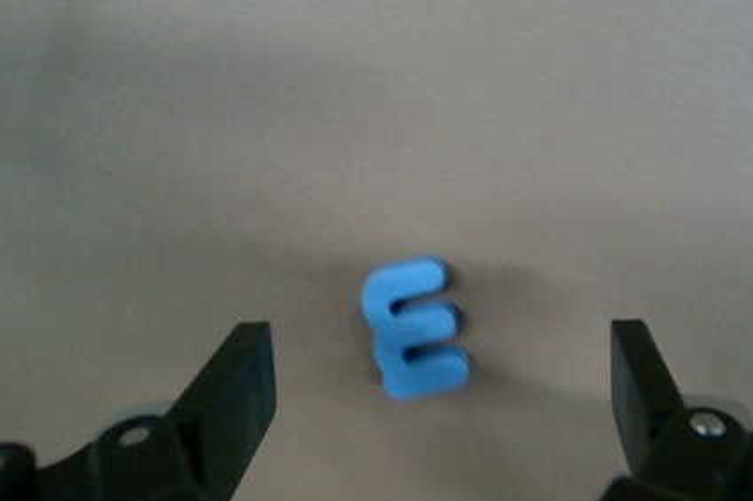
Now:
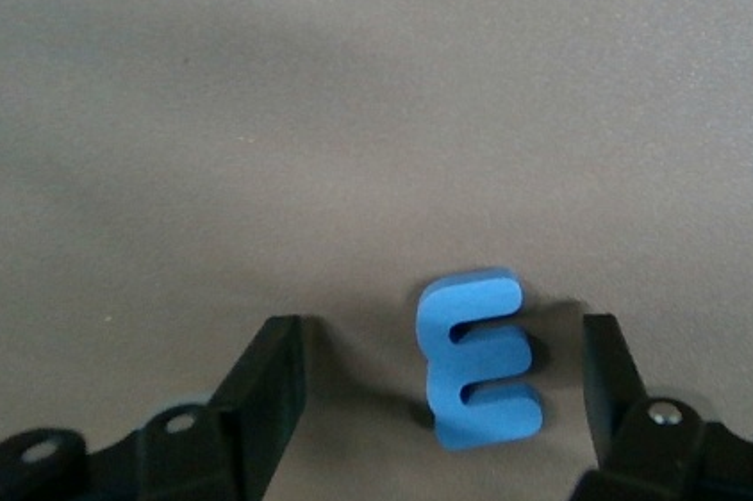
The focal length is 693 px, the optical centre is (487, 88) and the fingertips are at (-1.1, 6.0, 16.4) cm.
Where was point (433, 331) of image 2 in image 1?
[376, 306]
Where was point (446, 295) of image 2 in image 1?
[385, 277]
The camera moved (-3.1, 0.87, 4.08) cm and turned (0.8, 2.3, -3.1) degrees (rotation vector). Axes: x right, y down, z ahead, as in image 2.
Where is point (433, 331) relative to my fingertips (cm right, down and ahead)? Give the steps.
Same point in image 1: (376, 306)
Lens distortion: small
Corrected for the turn = (376, 306) rotated by (-0.8, -2.3, 3.1) degrees = (335, 311)
Shift in x = 335 - 433 = -98 px
Pixels from centre = 335 - 487 = -152 px
Depth = (focal length * move right - pixels from centre * move ahead) / shift = (693 * (-3.1) - (-152) * 4.08) / (-98) = (-2148.3 - (-620.16)) / (-98) = -1528.14 / (-98) = 15.6 cm
Right of the camera = (x - centre x) * depth / focal length = (433 - 487) * 15.6 / 693 = -1.2 cm
Down from the camera = (y - centre y) * depth / focal length = (331 - 88) * 15.6 / 693 = 5.5 cm
Offset = (right, down, depth) - fingertips = (-1.2, 5.5, 15.6) - (-1.1, 6.0, 16.4) = (-0.1, -0.5, -0.8) cm
If I closed now, would that point be between the fingertips? yes
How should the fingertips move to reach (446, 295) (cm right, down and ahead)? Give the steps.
Same point in image 1: (385, 277)
Lens distortion: small
Corrected for the turn = (385, 277) rotated by (-0.8, -2.3, 3.1) degrees = (345, 282)
Shift in x = 345 - 446 = -101 px
Pixels from centre = 345 - 487 = -142 px
Depth = (focal length * move right - pixels from centre * move ahead) / shift = (693 * (-3.1) - (-142) * 4.08) / (-101) = (-2148.3 - (-579.36)) / (-101) = -1568.94 / (-101) = 15.5 cm
Right of the camera = (x - centre x) * depth / focal length = (446 - 487) * 15.5 / 693 = -0.9 cm
Down from the camera = (y - centre y) * depth / focal length = (295 - 88) * 15.5 / 693 = 4.6 cm
Offset = (right, down, depth) - fingertips = (-0.9, 4.6, 15.5) - (-1.1, 6.0, 16.4) = (0.2, -1.4, -0.9) cm
If I closed now, would that point be between the fingertips? maybe
